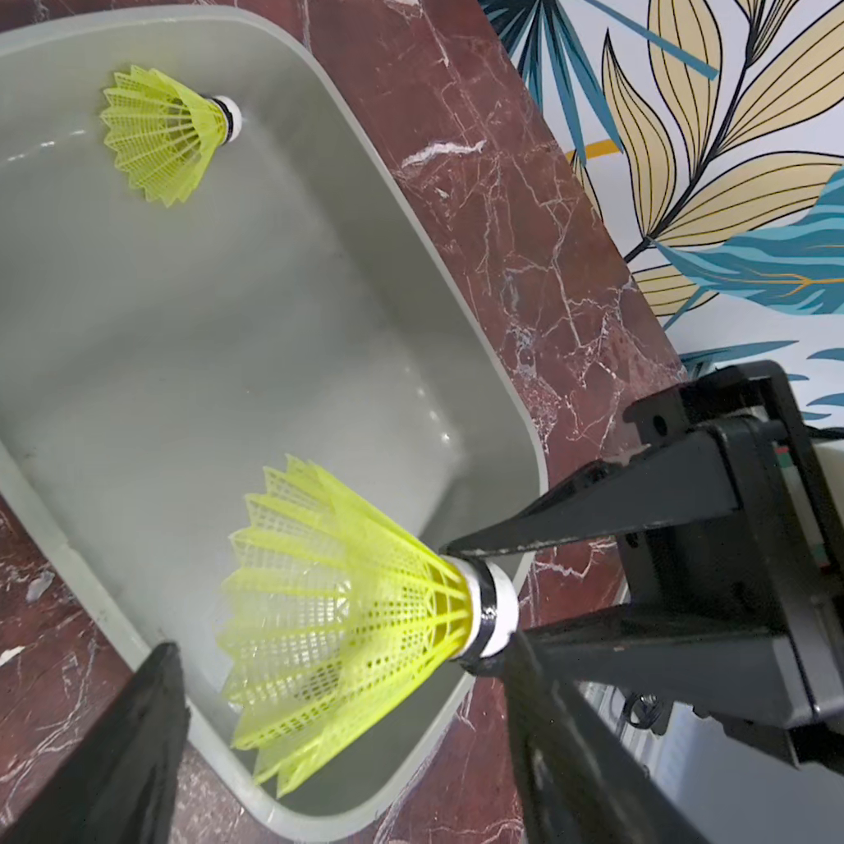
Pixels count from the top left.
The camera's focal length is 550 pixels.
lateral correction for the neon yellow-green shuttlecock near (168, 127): Left
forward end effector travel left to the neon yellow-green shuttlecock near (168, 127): 265 millimeters
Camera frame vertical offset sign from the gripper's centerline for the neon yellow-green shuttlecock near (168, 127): Up
